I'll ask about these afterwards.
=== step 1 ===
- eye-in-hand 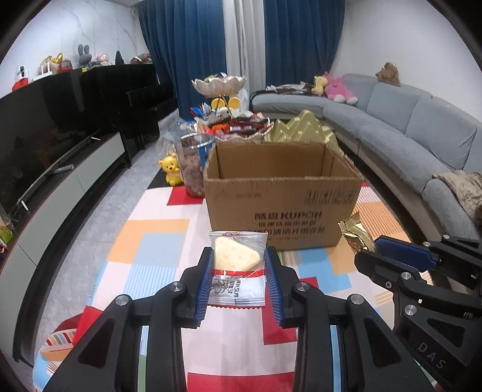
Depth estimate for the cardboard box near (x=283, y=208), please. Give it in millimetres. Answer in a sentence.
The z-distance from the camera to the cardboard box near (x=283, y=208) is 258 mm.
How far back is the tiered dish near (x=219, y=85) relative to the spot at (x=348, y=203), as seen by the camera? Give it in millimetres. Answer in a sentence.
Along the depth axis, the tiered dish near (x=219, y=85) lies beyond the spot at (x=348, y=203) by 256 mm.
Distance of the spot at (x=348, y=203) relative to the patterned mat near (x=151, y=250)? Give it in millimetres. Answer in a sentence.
Between the patterned mat near (x=151, y=250) and the spot at (x=348, y=203), the distance is 372 mm.
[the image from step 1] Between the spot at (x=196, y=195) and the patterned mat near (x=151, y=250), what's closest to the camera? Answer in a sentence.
For the spot at (x=196, y=195) versus the patterned mat near (x=151, y=250), closer to the camera is the patterned mat near (x=151, y=250).
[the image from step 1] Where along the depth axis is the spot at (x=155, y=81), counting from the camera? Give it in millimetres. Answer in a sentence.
From the lens, the spot at (x=155, y=81) is about 2129 mm away.
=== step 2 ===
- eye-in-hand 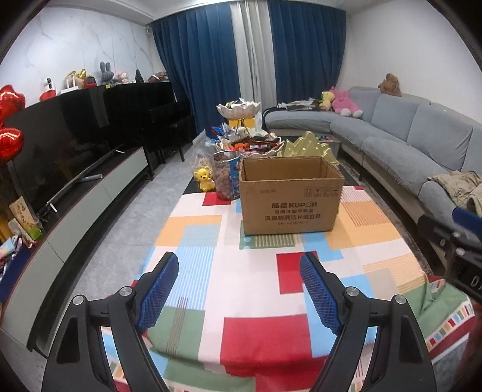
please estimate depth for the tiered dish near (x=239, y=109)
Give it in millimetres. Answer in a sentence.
The depth of the tiered dish near (x=239, y=109) is 674 mm.
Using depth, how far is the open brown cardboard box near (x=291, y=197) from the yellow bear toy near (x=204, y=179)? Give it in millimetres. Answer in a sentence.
The vector from the open brown cardboard box near (x=291, y=197) to the yellow bear toy near (x=204, y=179) has a length of 364 mm.
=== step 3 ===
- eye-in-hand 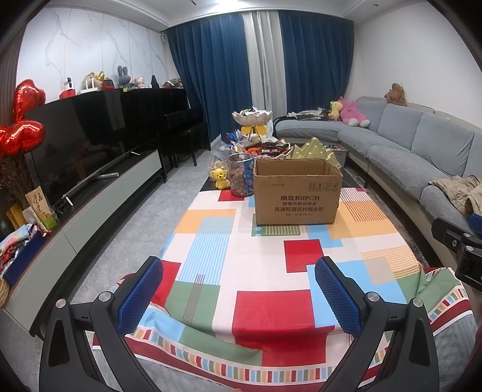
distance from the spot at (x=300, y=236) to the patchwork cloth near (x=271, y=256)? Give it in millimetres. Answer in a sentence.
As the crow flies, the spot at (x=300, y=236) to the patchwork cloth near (x=271, y=256) is 108 mm.
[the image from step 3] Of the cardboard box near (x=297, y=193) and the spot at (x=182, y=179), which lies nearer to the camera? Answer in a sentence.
Between the cardboard box near (x=297, y=193) and the spot at (x=182, y=179), the one more in the foreground is the cardboard box near (x=297, y=193).
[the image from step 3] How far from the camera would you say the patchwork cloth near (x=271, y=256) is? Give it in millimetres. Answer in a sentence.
The depth of the patchwork cloth near (x=271, y=256) is 429 mm.
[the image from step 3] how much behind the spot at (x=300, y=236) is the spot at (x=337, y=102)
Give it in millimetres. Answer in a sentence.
The spot at (x=337, y=102) is more remote from the camera than the spot at (x=300, y=236) by 1720 mm.
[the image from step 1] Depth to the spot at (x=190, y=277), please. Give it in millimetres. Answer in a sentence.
The depth of the spot at (x=190, y=277) is 88 mm.
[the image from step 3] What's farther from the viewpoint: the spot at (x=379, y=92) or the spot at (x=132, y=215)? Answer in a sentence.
Of the spot at (x=379, y=92) and the spot at (x=132, y=215), the more distant from the viewpoint is the spot at (x=379, y=92).
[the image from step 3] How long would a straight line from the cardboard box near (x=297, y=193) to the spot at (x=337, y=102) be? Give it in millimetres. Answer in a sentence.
The distance separating the cardboard box near (x=297, y=193) and the spot at (x=337, y=102) is roughly 2654 mm.
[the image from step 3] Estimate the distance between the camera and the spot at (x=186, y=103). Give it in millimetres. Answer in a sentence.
The spot at (x=186, y=103) sits 2680 mm from the camera.
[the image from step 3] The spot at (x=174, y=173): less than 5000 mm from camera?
Yes
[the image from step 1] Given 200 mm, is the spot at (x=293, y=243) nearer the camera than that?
No
